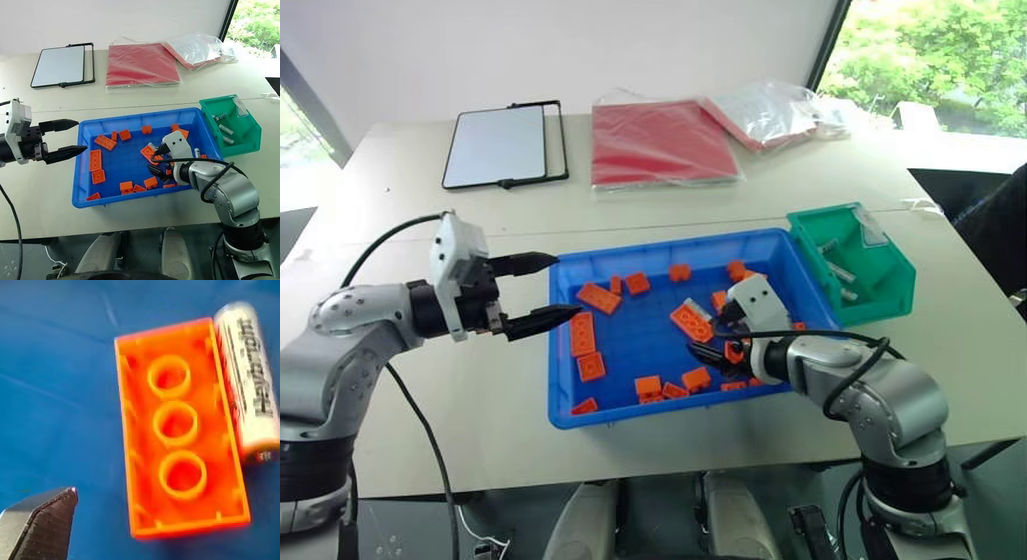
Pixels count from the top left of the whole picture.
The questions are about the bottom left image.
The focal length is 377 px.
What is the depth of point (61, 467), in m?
0.132
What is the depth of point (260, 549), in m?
0.112
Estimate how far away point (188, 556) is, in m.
0.115
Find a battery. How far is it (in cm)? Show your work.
Position in the image: (251, 378)
Edge pixels: (229, 383), (270, 375)
Size in the image = √((270 - 229)² + (383 - 375)²) = 42 px
Actual size ≈ 1.3 cm
Depth = focal length · actual size / size in the image = 377 · 1.3 / 42 = 11.7 cm
